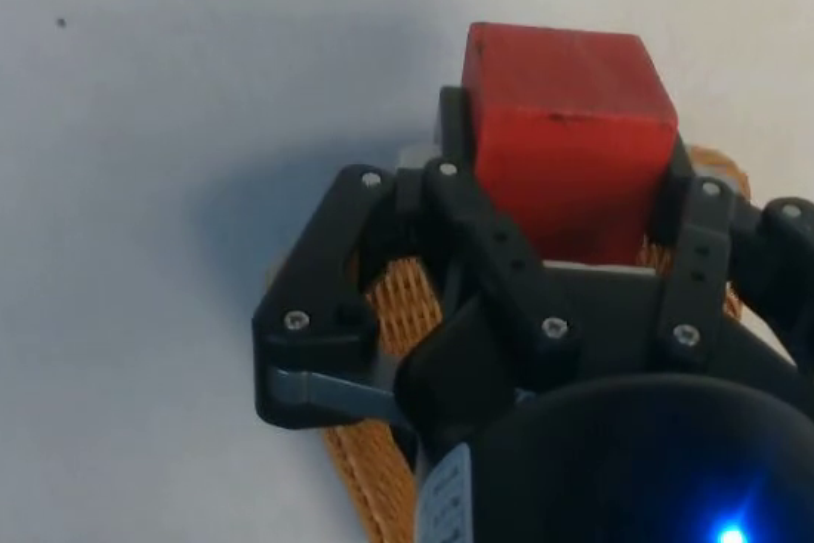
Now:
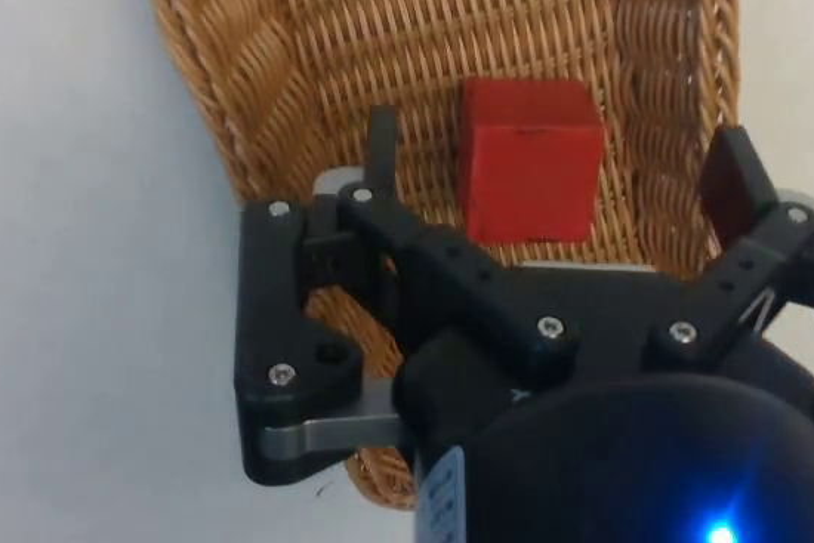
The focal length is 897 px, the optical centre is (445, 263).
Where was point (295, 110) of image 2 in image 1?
hidden
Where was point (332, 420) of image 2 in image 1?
moved
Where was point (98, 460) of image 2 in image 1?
out of view
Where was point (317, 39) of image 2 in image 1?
[382, 288]
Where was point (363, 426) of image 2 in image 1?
moved
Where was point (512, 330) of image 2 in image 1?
moved
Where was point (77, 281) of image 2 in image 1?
[147, 453]
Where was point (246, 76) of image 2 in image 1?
hidden
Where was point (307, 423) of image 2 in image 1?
moved
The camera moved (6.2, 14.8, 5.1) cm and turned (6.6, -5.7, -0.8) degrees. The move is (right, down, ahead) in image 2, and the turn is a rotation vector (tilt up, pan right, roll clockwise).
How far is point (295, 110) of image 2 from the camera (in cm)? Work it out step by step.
In image 1: hidden, so can't triangulate
Depth ≈ 36.0 cm
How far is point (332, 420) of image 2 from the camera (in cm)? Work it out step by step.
In image 1: it moved, so can't triangulate
Depth ≈ 14.2 cm
